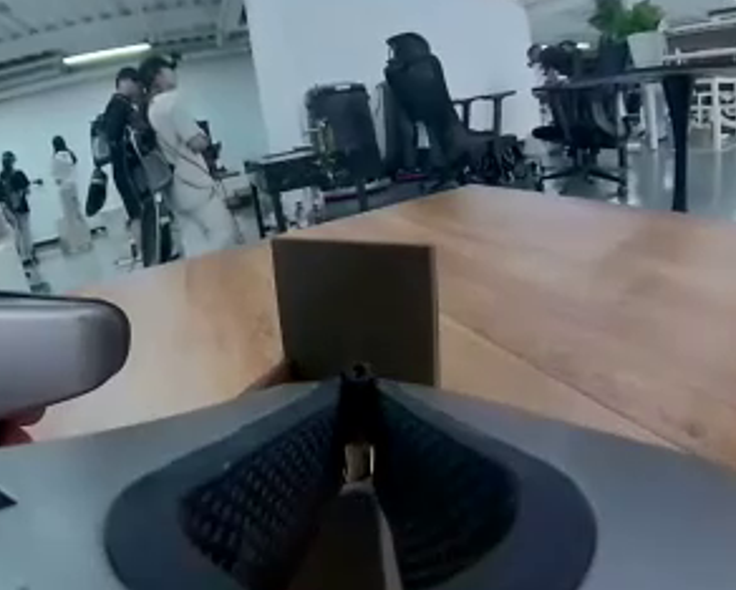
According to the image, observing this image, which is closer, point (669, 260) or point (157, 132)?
point (669, 260)

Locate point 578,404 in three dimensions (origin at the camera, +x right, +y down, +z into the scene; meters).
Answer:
(0.147, 0.083, 0.256)

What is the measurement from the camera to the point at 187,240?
82.77 inches

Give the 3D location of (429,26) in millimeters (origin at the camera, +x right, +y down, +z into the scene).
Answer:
(711, -2931, 3490)

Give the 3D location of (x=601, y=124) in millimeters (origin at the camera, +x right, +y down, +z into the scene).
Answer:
(1387, -933, 1870)

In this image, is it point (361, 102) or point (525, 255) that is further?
point (361, 102)

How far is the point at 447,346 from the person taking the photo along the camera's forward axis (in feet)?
1.171

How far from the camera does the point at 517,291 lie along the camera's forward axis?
0.422m

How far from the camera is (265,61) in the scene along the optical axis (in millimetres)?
2694

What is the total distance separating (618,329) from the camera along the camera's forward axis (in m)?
0.317

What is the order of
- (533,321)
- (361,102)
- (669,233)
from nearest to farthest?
(533,321) < (669,233) < (361,102)

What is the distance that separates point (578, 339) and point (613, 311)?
0.062 metres

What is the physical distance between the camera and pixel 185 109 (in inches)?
68.15

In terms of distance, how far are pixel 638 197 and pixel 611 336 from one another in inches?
94.32

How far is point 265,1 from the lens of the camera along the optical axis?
250.9 centimetres

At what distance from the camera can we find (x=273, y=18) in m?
2.604

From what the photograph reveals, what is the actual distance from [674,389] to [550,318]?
0.447ft

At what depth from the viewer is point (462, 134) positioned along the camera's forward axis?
194.0cm

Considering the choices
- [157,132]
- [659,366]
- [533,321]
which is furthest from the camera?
[157,132]

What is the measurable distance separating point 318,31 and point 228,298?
10.957 ft

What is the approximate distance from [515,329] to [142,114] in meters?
2.142

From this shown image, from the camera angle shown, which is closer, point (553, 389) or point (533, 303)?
point (553, 389)

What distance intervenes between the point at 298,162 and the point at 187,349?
1392mm
